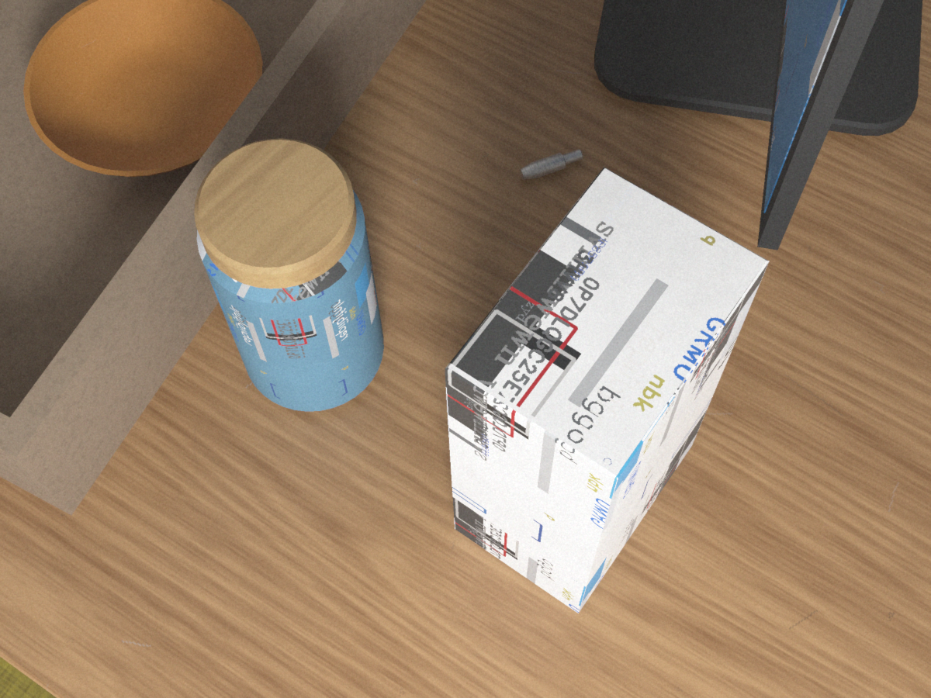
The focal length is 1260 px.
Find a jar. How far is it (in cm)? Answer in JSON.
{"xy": [292, 271], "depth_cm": 47.3}
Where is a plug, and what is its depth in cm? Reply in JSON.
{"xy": [549, 164], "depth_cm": 64.0}
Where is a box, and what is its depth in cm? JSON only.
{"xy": [592, 382], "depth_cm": 40.6}
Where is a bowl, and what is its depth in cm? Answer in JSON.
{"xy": [140, 82], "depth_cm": 66.7}
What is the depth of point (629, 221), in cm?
43.2
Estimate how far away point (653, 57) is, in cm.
66.6
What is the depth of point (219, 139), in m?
0.568
